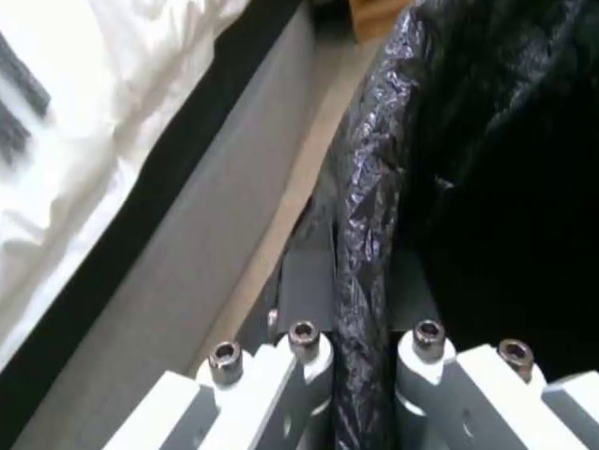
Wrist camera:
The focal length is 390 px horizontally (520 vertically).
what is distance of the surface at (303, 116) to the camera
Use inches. about 43.2 in
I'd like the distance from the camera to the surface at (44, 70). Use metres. about 0.388 m
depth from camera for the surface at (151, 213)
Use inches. about 23.0 in
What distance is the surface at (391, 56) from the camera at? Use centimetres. about 11.6 cm
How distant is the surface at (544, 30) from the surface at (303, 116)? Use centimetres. about 96.9 cm
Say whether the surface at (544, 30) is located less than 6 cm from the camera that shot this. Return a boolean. false
